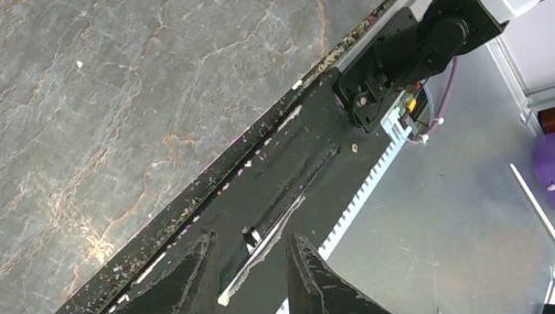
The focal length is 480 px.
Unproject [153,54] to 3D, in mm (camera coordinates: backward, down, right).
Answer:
(-395, -84, -102)

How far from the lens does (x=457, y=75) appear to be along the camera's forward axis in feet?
2.291

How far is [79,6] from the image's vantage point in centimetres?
36.3

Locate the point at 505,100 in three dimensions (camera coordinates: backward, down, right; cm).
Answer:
(-77.7, -8.8, 36.2)

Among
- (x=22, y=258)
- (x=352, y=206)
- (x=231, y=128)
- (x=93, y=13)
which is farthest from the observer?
(x=352, y=206)

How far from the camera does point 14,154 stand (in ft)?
1.023

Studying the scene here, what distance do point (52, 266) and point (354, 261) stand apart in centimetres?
29.4

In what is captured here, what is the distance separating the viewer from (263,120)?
1.500 ft

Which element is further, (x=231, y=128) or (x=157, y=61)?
(x=231, y=128)

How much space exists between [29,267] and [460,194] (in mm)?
529

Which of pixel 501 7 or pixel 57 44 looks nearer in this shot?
pixel 57 44

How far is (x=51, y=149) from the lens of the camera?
327 mm

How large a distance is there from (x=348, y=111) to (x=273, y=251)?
0.188 metres

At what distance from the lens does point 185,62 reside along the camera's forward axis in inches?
16.24

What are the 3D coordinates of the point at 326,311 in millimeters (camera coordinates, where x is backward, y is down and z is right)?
(-85, 28, 9)

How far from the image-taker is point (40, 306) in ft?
0.991

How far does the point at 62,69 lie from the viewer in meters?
0.344

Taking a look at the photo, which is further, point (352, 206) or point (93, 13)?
point (352, 206)

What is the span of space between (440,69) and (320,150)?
15.3 centimetres

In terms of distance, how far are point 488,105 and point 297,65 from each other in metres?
0.383

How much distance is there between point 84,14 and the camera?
1.193ft

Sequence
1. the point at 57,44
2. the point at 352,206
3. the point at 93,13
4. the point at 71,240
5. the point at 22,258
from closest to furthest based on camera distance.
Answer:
the point at 22,258 → the point at 71,240 → the point at 57,44 → the point at 93,13 → the point at 352,206

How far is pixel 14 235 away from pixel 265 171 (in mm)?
217
